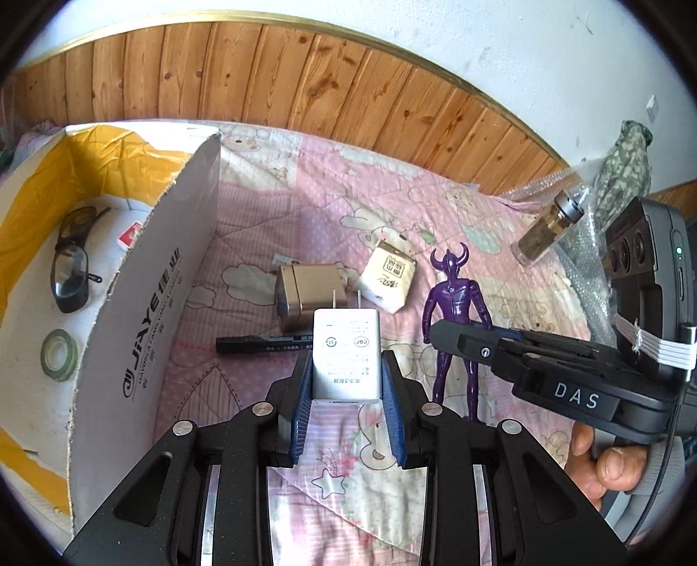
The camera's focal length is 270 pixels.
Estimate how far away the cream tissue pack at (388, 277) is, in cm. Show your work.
Real size ~ 5.3 cm
Opposite edges: (366, 266), (409, 288)
Size in pixels = sqrt((409 - 366)**2 + (288 - 266)**2) = 48 px
Distance from the camera = focal length * real size / size in pixels = 270 * 5.3 / 48 = 29.8 cm
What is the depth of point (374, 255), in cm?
29.9
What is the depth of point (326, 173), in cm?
40.0
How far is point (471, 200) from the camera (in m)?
0.55
